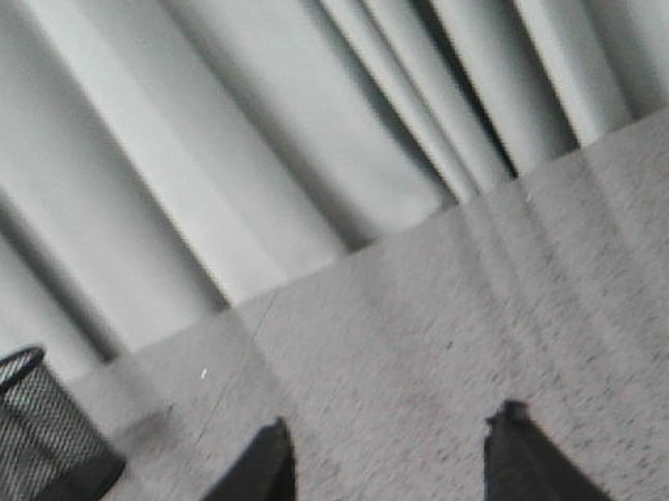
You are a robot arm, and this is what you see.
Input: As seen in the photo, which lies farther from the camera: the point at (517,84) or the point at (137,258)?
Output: point at (137,258)
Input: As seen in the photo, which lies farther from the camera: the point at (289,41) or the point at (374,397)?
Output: point at (289,41)
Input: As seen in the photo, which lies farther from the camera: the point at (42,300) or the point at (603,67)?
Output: point at (42,300)
